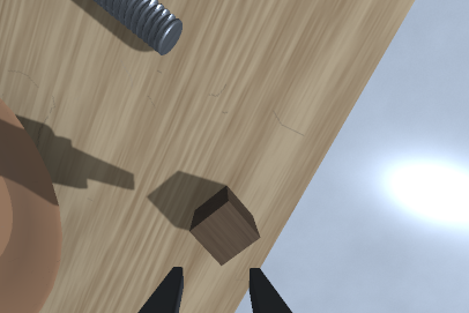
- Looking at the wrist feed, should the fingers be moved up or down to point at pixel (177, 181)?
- up
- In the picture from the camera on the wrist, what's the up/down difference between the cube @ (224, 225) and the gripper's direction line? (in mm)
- 6 millimetres up
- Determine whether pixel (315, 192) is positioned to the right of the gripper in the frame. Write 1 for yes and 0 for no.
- 1
